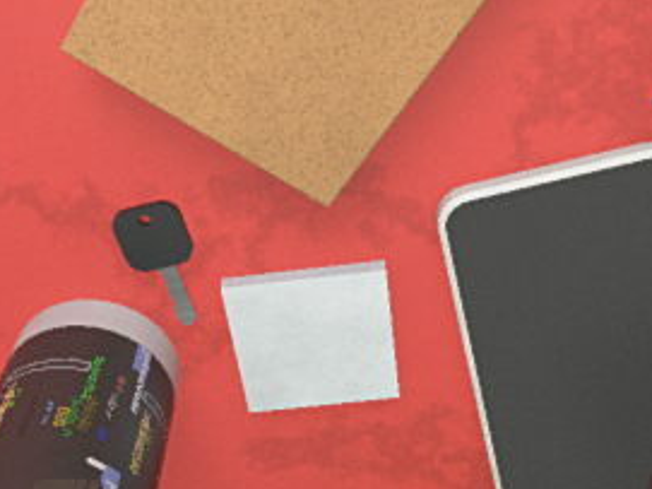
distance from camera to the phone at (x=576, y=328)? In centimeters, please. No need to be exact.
roughly 29 cm

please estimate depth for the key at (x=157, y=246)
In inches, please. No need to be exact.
roughly 11 in

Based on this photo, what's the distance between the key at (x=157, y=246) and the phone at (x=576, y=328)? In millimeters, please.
roughly 143 mm

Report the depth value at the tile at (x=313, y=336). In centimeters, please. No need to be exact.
roughly 30 cm

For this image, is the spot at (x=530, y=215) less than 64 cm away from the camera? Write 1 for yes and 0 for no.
1

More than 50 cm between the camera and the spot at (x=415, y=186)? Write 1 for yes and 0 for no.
0

